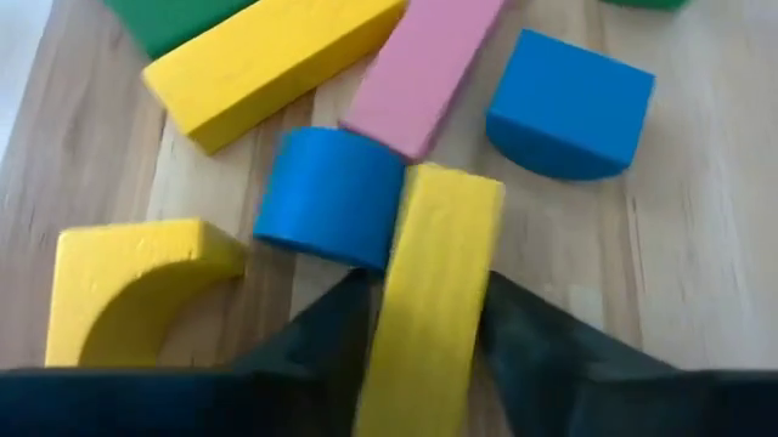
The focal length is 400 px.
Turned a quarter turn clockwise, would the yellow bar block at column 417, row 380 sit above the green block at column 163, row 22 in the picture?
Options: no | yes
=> no
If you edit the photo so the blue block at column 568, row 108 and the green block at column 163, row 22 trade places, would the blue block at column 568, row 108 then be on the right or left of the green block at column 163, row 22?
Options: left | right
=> left
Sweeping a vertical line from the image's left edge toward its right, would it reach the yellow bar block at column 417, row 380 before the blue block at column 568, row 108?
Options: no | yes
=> yes
